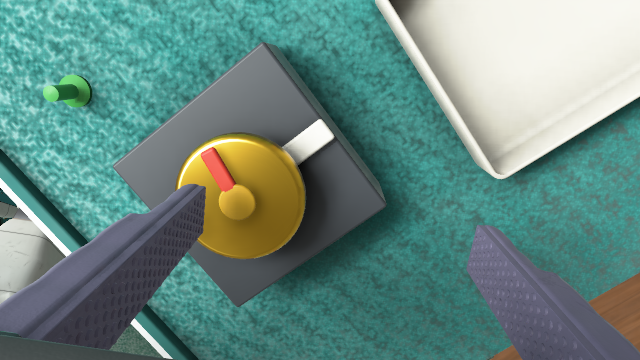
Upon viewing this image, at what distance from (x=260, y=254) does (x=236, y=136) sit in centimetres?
6.7

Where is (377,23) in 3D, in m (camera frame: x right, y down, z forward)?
(0.037, -0.102, 0.279)

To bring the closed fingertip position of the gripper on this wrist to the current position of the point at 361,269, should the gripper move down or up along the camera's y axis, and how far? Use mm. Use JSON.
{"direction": "down", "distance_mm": 45}

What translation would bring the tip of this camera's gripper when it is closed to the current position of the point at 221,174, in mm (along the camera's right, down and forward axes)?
(-60, -26, 18)

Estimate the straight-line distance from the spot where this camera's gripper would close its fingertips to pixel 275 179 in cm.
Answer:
4.5

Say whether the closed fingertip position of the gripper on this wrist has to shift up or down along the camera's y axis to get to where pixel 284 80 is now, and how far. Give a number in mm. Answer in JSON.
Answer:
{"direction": "up", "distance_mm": 79}

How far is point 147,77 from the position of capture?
11.59 inches

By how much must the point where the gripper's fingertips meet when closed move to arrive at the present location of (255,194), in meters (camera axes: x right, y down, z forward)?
(-0.043, -0.015, 0.024)

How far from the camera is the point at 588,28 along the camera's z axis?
272 mm

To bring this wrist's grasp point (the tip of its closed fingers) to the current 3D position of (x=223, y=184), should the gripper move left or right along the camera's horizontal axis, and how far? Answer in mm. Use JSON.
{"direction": "left", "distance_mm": 59}

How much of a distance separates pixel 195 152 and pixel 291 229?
0.216 feet

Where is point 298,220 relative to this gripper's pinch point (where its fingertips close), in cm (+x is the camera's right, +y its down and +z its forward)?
(-2.0, -0.1, 2.8)

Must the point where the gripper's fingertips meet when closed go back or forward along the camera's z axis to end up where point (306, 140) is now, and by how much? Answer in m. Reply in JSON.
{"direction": "forward", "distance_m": 0.039}

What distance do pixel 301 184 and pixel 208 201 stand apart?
0.052 meters

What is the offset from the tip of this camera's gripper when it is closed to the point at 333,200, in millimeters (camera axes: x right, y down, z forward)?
(0, -11, 53)

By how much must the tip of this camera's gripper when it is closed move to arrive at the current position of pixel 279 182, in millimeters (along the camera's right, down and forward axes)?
(-30, -22, 22)

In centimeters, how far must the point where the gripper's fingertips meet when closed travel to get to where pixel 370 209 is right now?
5.8

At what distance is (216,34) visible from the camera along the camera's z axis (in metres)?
0.285

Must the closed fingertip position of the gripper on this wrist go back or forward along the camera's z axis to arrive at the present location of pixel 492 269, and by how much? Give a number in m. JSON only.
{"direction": "back", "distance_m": 0.028}

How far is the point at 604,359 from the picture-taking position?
111mm
